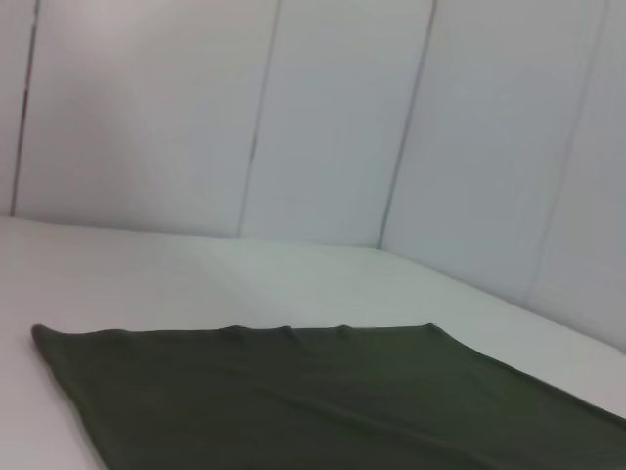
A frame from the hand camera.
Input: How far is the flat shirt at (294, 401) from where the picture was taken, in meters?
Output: 0.518
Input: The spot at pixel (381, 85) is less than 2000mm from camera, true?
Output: Yes.
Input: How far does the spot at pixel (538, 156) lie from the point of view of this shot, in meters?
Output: 1.094
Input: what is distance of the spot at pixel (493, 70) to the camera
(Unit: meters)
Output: 1.181
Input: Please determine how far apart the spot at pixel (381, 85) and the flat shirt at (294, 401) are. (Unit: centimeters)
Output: 90.3
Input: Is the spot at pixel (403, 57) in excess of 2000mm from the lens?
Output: No.
